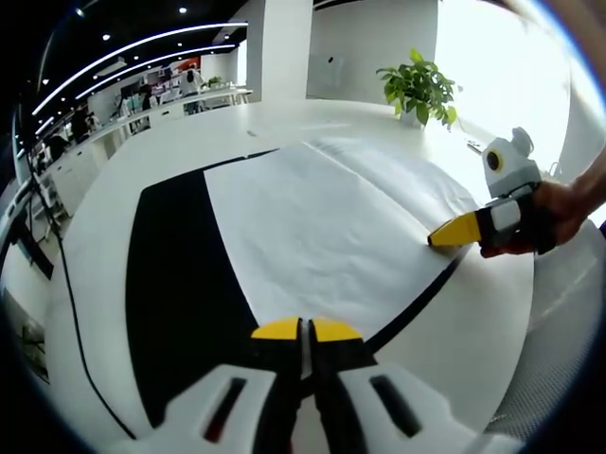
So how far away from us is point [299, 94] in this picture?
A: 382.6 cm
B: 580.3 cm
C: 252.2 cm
C
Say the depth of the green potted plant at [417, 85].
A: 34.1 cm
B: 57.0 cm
B
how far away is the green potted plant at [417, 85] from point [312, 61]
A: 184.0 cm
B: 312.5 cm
B
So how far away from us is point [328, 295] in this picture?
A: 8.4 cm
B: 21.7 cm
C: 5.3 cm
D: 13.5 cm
D
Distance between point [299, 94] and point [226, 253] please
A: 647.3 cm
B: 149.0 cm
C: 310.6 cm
C
